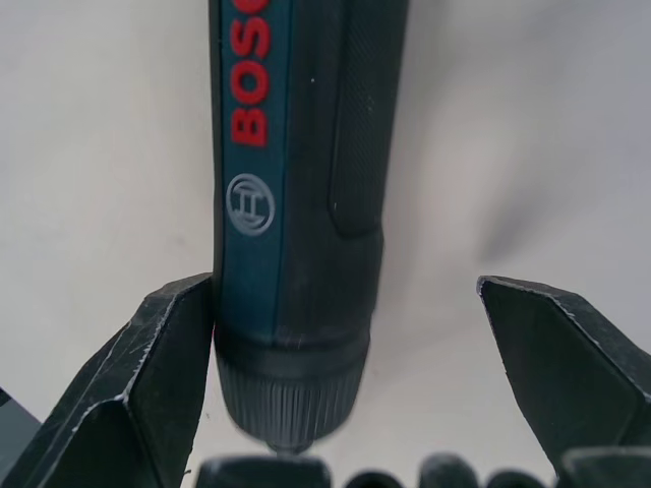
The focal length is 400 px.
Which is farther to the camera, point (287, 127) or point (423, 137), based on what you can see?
point (423, 137)

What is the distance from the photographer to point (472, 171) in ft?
0.302

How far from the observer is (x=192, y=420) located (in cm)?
8.3

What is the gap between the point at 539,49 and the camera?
79 mm

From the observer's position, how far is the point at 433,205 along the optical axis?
0.318 feet

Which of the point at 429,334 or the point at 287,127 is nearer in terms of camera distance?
the point at 287,127

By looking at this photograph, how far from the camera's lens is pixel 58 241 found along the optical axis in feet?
0.409

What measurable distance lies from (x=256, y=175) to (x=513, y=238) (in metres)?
0.063

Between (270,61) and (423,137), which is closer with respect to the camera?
(270,61)

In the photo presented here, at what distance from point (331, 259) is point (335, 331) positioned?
0.055 ft

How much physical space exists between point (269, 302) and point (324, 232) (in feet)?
0.058

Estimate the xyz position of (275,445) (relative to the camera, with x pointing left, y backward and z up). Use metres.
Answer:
(0.012, -0.090, -0.047)

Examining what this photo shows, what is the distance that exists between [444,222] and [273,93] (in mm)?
53

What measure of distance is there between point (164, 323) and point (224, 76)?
4.5cm

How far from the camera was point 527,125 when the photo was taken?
0.281 feet

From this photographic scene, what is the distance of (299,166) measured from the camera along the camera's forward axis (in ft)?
0.226

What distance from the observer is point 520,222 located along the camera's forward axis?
93 millimetres

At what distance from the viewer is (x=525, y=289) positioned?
82 mm

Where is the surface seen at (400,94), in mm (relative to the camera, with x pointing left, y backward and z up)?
(-16, -88, 32)

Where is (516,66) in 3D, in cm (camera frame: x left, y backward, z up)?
(-3.9, -8.1, 3.6)
